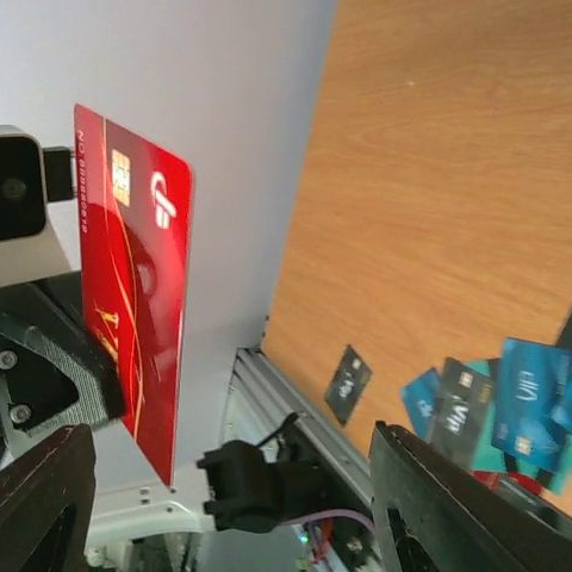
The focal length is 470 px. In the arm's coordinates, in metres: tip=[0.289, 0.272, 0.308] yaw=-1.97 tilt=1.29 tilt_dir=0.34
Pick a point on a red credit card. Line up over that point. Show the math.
Red credit card: pixel (135, 185)
Going straight down, the gripper lands: right of the picture
Gap right in the picture ≈ 0.006 m, after correcting for the viewing angle (in raw pixels, the point is left of the landing spot)
Gap up in the picture ≈ 0.052 m
Picture right, in the arm's axes = (cos(yaw), sin(yaw)) = (cos(-1.97), sin(-1.97)) = (-0.389, -0.921)
Picture up, in the arm's axes = (-sin(yaw), cos(yaw)) = (0.921, -0.389)
Move = gap right × picture right + gap up × picture up = 0.006 × (-0.389, -0.921) + 0.052 × (0.921, -0.389) = (0.046, -0.026) m
Goal = tip + move = (0.289, 0.272) + (0.046, -0.026) = (0.335, 0.246) m
Distance to move = √(0.046² + (-0.026)²) = 0.053 m
Lined up to begin with (within 0.02 m)? 0.053 ≥ 0.02, so no
